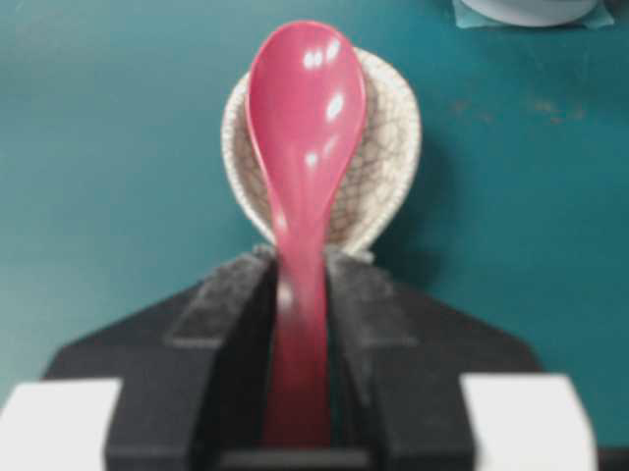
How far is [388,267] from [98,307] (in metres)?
0.09

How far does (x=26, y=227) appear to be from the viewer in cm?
21.2

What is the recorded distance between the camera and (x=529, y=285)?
194 mm

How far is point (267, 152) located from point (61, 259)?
0.08 meters

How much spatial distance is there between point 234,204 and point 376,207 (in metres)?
0.05

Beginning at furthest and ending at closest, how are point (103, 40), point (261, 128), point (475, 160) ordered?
point (103, 40), point (475, 160), point (261, 128)

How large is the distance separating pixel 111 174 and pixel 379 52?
115mm

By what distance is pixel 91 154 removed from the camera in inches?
9.04

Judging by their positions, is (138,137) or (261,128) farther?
(138,137)

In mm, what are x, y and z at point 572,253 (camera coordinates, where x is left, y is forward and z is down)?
(-82, 200, 3)

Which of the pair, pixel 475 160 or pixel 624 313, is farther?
pixel 475 160

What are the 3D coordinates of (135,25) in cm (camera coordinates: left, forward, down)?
(7.4, 27.1, -9.3)

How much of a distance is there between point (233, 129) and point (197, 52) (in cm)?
8.0

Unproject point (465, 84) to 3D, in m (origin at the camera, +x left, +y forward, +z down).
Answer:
(-0.059, 0.244, -0.061)

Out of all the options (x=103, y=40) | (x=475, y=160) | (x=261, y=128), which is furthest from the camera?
(x=103, y=40)

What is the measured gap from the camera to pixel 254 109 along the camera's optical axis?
189 mm

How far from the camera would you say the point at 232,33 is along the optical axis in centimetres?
26.5

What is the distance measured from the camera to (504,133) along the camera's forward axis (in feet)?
0.75

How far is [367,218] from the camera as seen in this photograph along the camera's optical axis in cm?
19.0

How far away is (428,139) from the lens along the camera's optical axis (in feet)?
0.75

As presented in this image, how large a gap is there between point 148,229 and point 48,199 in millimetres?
39

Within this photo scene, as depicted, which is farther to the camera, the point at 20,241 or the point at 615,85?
the point at 615,85

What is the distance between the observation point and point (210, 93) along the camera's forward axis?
0.24m
